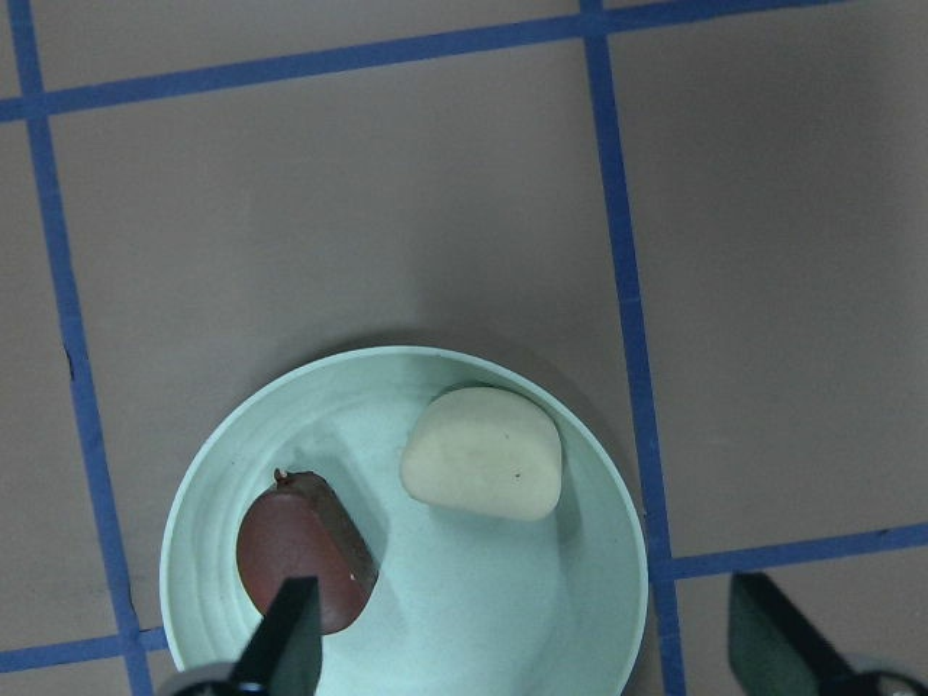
The breadth of the cream bun at pixel (482,451) is about 5.9 centimeters.
